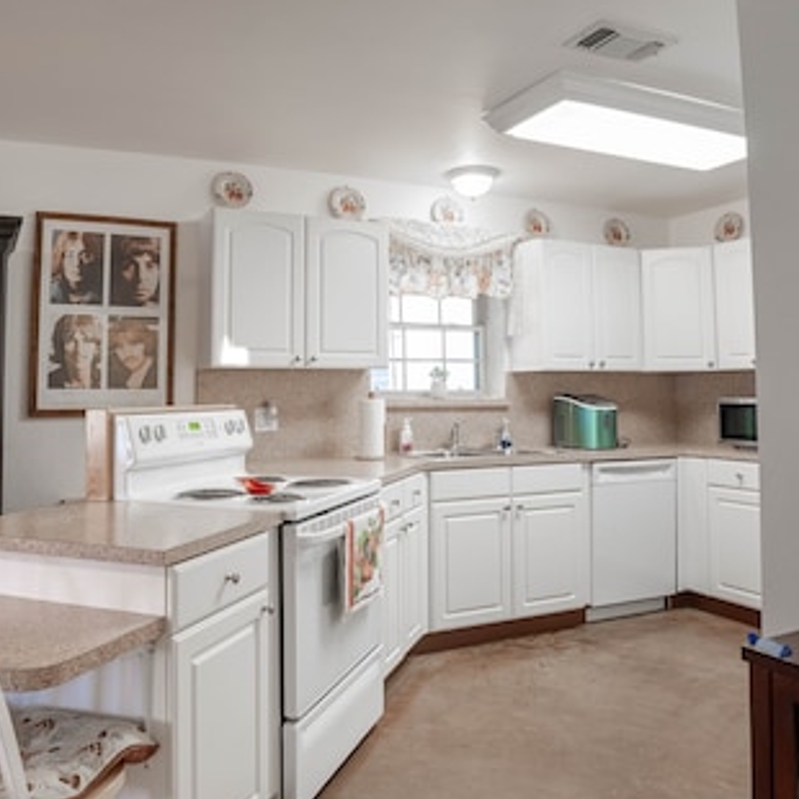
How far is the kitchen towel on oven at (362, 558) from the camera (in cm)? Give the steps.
Opposite edges: (364, 512), (359, 608)
Real size ≈ 33.0 cm
Apparent size = √((364 - 359)² + (608 - 512)²) = 96 px
Focal length ≈ 690 px
Depth = focal length · real size / apparent size = 690 · 33.0 / 96 = 237.2 cm
